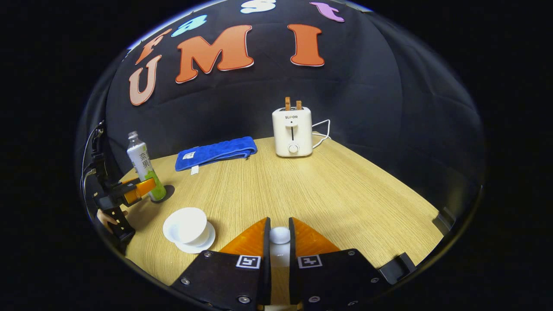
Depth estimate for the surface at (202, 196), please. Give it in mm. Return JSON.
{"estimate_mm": 300}
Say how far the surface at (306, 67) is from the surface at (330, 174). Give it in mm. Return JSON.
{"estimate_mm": 570}
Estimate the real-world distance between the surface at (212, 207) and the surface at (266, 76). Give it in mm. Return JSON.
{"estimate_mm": 606}
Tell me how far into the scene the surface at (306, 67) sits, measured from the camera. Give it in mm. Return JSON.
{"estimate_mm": 513}
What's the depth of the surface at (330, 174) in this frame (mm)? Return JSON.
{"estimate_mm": 342}
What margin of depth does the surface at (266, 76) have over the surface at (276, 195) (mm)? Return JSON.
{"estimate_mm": 226}
